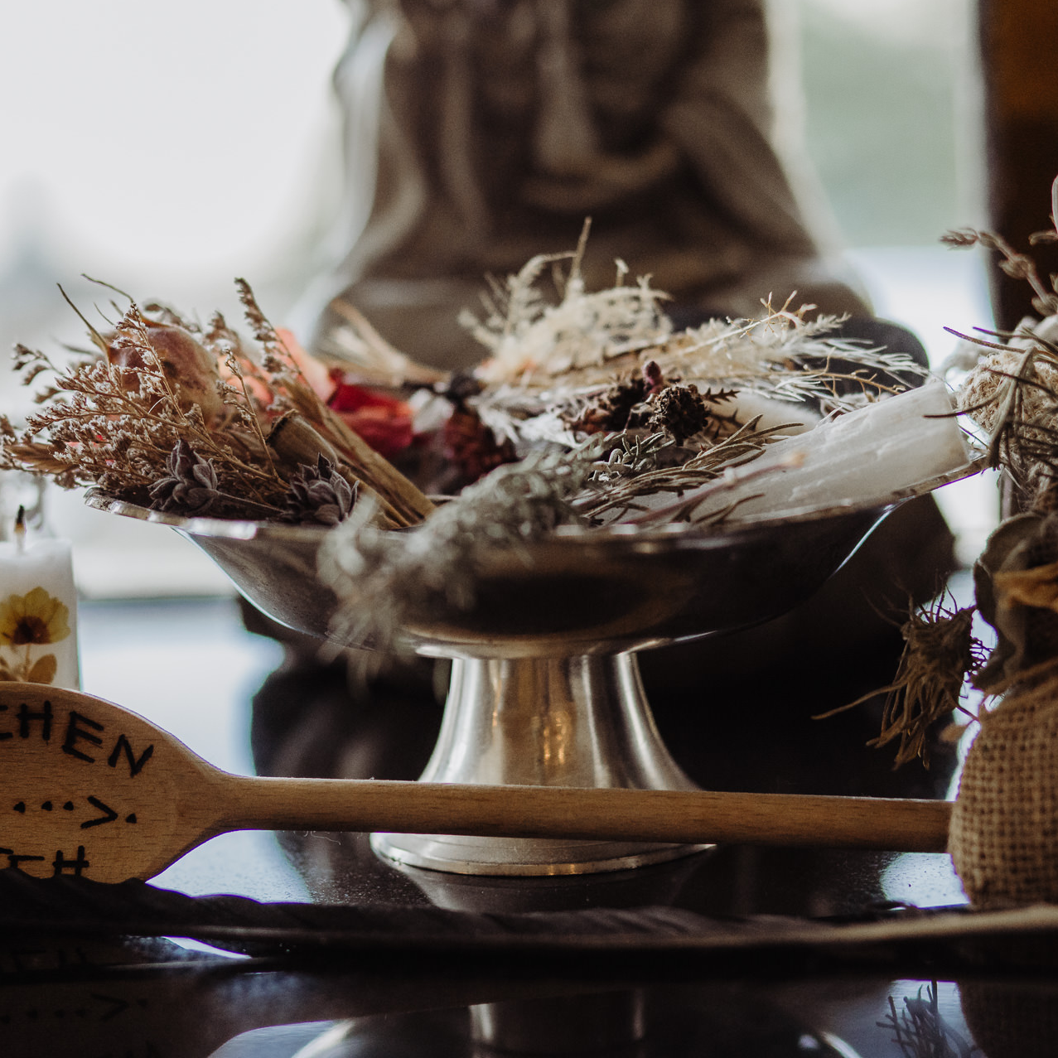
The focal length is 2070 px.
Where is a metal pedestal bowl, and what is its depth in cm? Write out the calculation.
Pixel: (555, 653)
Edges: (97, 507), (924, 488)
Size in the image = √((924 − 97)² + (507 − 488)²) = 827 px
True size ≈ 21.2 cm
Depth = focal length × true size ÷ size in the image = 2070 × 21.2 ÷ 827 = 53.1 cm
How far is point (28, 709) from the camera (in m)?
0.54
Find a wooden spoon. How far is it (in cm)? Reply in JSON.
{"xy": [182, 802], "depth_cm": 54.1}
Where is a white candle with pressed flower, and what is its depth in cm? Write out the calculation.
Pixel: (23, 611)
Edges: (20, 511), (31, 682)
Size in the image = √((31 − 20)² + (682 − 511)²) = 171 px
True size ≈ 5.1 cm
Depth = focal length × true size ÷ size in the image = 2070 × 5.1 ÷ 171 = 61.7 cm
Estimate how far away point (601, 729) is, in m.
0.59
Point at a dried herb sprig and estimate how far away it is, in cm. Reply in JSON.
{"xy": [175, 419], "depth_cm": 56.1}
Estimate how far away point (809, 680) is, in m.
0.73
